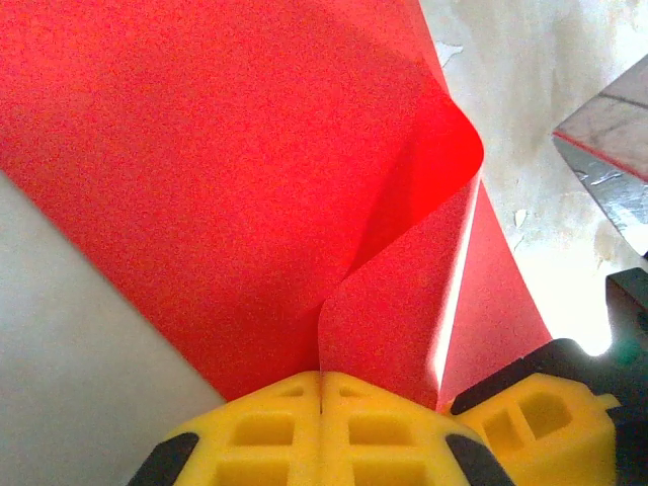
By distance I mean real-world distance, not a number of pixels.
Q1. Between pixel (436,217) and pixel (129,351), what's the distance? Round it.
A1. 8 cm.

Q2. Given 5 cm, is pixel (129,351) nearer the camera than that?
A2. No.

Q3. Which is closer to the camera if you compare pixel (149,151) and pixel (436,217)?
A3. Pixel (149,151).

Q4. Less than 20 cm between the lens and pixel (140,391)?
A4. Yes.

